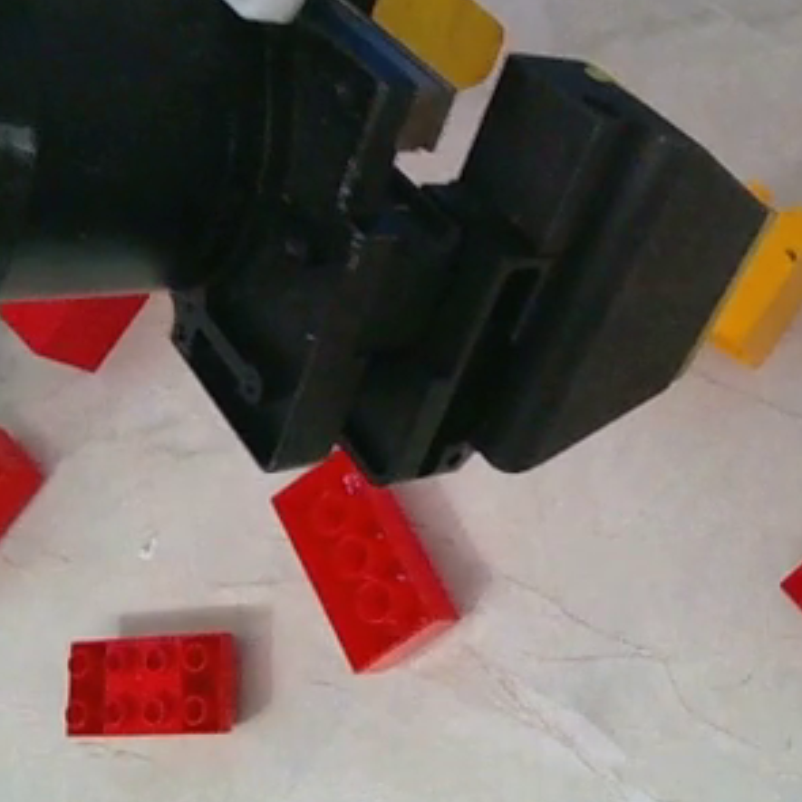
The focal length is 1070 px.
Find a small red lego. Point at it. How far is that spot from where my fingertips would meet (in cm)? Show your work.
Where the fingertips would meet: at (480, 749), depth ≈ 9.3 cm
Small red lego: at (134, 683), depth ≈ 35.4 cm
Forward = object depth - fingertip depth = 35.4 - 9.3 = 26.1 cm
Right of the fingertips ≈ -11.1 cm
Down from the fingertips ≈ 7.7 cm
Total distance = √(forward² + right² + down²) = √(26.1² + (-11.1)² + 7.7²) = 29.4 cm
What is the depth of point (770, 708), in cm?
29.3
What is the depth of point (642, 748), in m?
0.304
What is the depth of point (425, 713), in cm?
33.2
